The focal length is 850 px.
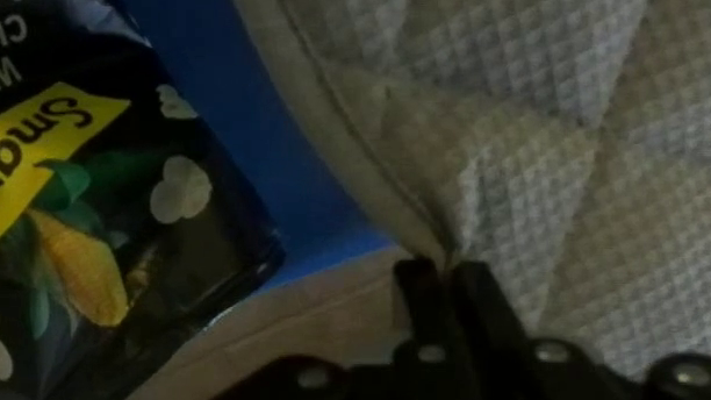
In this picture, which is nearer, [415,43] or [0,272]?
[415,43]

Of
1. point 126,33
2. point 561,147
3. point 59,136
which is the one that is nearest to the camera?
point 561,147

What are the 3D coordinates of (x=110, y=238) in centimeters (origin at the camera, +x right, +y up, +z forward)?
(-6.3, -1.0, 21.7)

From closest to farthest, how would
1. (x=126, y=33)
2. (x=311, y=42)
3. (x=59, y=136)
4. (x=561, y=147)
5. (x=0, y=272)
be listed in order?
(x=311, y=42) → (x=561, y=147) → (x=0, y=272) → (x=59, y=136) → (x=126, y=33)

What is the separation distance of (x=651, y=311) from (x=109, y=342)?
130 mm

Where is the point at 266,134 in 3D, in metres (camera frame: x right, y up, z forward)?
(-0.032, 0.024, 0.305)

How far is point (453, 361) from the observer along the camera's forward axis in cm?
12.6

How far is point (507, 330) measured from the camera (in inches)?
5.46

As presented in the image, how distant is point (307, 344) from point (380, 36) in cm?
138.5

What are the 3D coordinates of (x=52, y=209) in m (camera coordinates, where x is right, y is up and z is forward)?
(-0.077, -0.003, 0.211)

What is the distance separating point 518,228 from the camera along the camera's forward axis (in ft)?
0.564

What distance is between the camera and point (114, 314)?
215 millimetres

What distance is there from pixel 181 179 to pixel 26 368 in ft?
0.209

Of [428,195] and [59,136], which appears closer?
[428,195]

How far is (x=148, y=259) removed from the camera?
0.222 m

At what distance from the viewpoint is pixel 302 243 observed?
0.324m

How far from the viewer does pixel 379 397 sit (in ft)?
0.410

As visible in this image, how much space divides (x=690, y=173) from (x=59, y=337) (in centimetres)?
15.2

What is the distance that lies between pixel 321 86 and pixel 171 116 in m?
0.099

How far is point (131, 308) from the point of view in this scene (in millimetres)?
218

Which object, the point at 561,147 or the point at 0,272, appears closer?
the point at 561,147

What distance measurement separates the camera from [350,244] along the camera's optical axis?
33.1 cm

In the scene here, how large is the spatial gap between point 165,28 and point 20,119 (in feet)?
0.213
